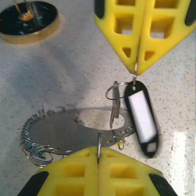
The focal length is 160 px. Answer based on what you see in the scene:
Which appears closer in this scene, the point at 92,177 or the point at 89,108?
the point at 92,177

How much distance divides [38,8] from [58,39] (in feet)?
0.383

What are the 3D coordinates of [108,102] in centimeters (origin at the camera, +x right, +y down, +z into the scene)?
(1.7, 0.7, 26.5)

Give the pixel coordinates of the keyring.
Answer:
[57,133]

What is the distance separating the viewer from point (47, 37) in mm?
366

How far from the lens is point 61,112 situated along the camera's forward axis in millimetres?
257

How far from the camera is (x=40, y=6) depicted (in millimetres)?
404

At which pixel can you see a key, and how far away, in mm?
(142, 116), 94 mm

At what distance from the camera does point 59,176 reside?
0.064 m

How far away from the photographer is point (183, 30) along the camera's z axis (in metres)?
0.075

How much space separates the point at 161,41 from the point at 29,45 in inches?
13.47

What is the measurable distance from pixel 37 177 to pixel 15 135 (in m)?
0.204

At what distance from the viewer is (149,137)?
0.095 meters

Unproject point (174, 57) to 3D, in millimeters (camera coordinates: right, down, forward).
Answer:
(154, -81, 318)

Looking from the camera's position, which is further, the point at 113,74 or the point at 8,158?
the point at 113,74

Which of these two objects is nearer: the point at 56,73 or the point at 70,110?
the point at 70,110

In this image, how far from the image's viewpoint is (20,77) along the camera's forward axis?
0.301 m

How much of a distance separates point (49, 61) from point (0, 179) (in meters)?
0.218

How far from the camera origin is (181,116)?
24.7 cm
